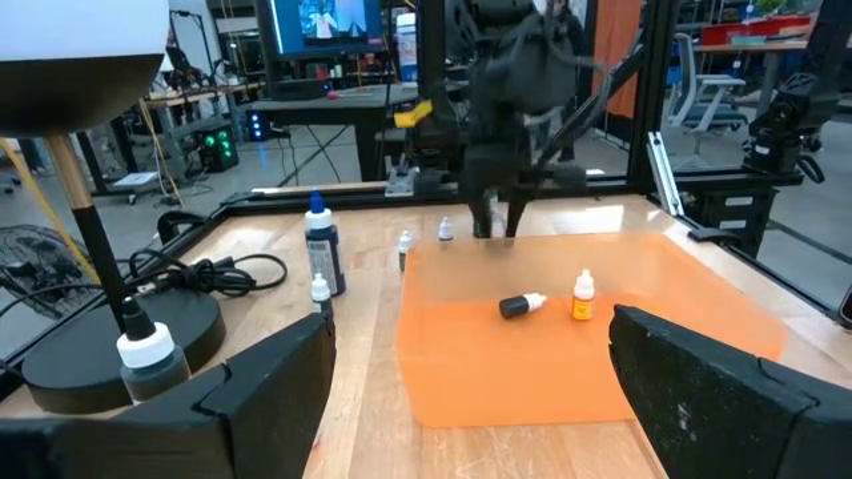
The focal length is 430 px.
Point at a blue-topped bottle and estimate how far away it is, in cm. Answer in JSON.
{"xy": [321, 234], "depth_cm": 44.8}
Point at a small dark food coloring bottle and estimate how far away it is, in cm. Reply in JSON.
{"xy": [155, 367], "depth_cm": 24.5}
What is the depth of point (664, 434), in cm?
8.4
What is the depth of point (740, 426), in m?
0.066
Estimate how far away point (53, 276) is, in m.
1.653
